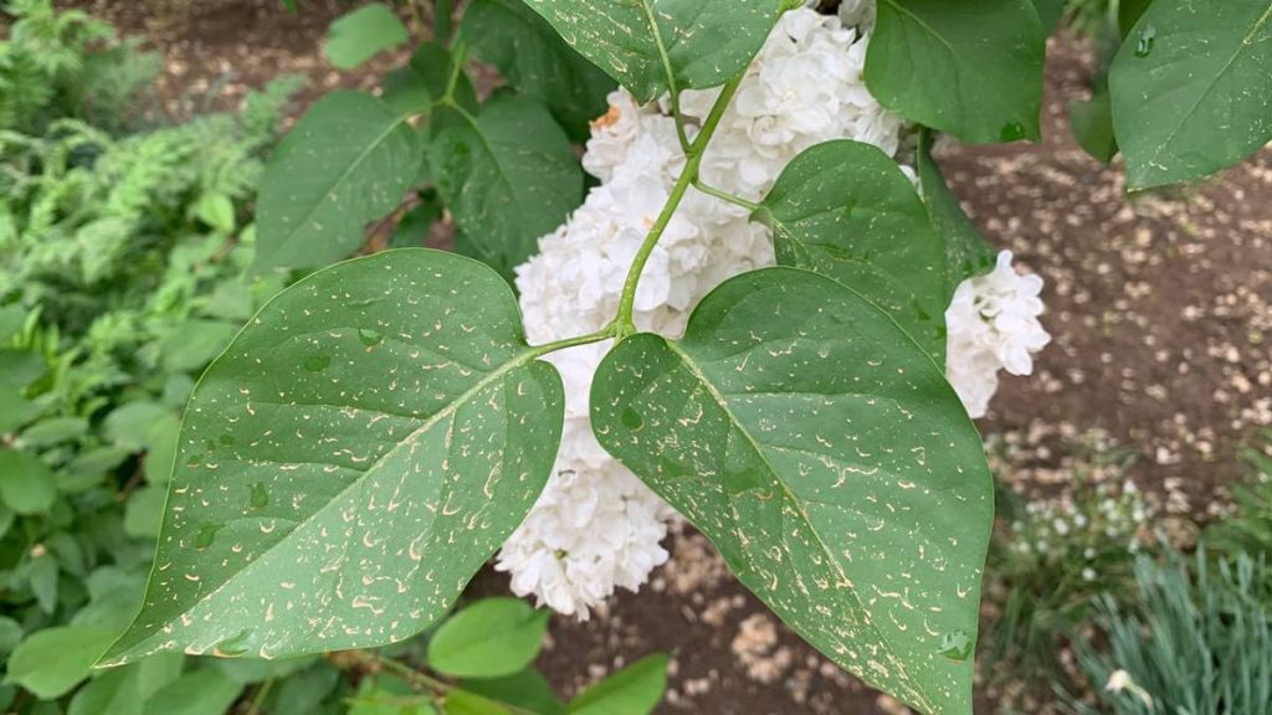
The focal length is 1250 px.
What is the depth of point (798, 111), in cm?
24.6
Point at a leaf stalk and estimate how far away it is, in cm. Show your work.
Location: (671, 207)
Opposite edges: (615, 335), (739, 75)
Size in the image = √((739 - 615)² + (335 - 75)²) = 288 px
Actual size ≈ 5.2 cm
Distance = focal length · actual size / size in the image = 1250 · 5.2 / 288 = 22.6 cm
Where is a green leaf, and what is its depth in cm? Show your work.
Location: (350, 463)
Opposite edges: (121, 662), (511, 292)
Size in the image = √((511 - 121)² + (662 - 292)²) = 538 px
Actual size ≈ 8.6 cm
Distance = focal length · actual size / size in the image = 1250 · 8.6 / 538 = 20.0 cm
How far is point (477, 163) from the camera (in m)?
0.336
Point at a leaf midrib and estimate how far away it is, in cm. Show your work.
Location: (338, 495)
Opposite edges: (113, 663), (533, 350)
Size in the image = √((533 - 113)² + (663 - 350)²) = 524 px
Actual size ≈ 8.7 cm
Distance = focal length · actual size / size in the image = 1250 · 8.7 / 524 = 20.8 cm
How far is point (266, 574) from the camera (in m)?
0.194
